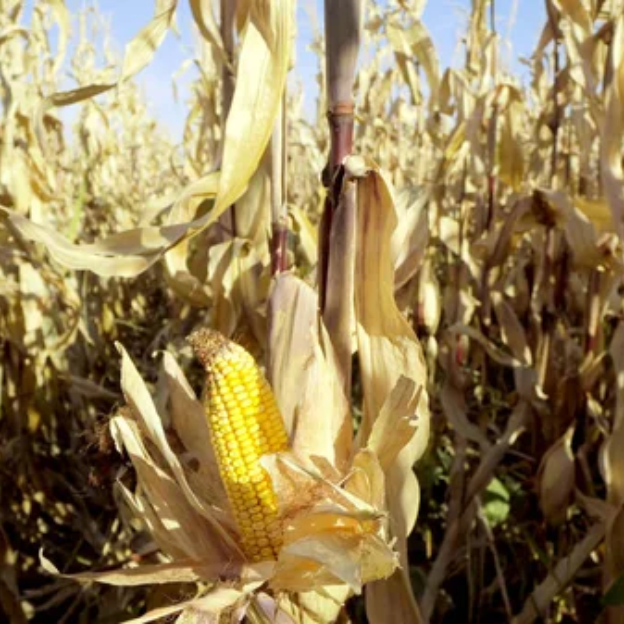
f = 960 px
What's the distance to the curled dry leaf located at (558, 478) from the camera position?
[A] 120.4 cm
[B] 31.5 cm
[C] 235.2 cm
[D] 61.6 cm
A

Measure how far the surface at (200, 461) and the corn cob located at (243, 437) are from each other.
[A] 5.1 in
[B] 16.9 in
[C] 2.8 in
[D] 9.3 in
A

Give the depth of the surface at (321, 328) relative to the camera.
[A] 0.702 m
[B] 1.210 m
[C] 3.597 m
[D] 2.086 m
A

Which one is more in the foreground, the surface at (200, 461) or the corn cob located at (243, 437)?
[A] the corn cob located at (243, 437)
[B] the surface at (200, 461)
A

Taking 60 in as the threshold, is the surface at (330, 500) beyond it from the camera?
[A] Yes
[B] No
B

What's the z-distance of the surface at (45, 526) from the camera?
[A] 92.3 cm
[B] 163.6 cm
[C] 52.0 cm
B

